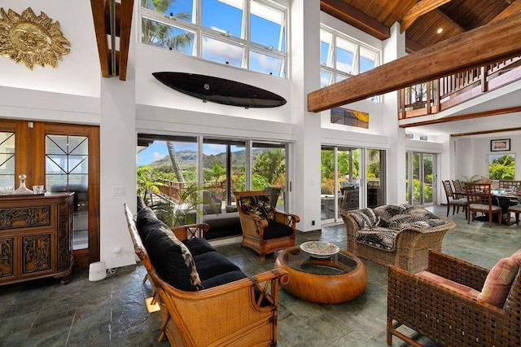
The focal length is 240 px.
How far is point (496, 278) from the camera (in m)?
1.462
